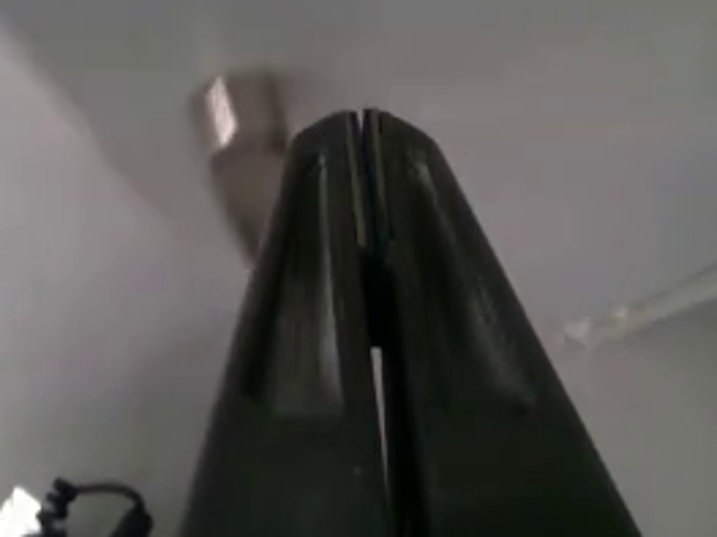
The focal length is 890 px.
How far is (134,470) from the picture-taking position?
0.932m

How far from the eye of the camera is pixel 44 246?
3.129ft

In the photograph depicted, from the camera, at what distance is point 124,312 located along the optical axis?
3.101 feet

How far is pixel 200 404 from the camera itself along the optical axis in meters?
0.933

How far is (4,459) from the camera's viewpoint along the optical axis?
934 millimetres

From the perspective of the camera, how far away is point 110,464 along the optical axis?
3.057ft

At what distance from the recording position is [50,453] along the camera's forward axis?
934mm
